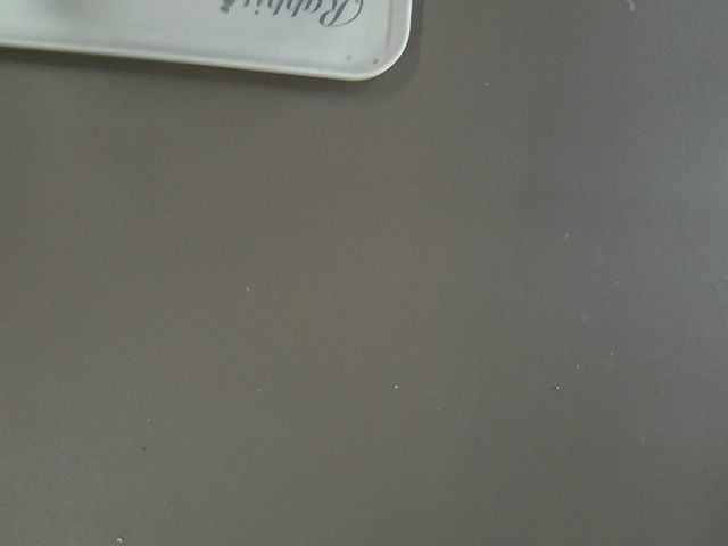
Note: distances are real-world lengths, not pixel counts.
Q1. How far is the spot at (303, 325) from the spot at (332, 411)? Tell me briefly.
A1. 0.059 m

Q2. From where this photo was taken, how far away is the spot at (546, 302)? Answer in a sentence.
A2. The spot at (546, 302) sits about 0.351 m away.

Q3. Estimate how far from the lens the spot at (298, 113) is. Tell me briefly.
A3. About 0.334 m from the camera.

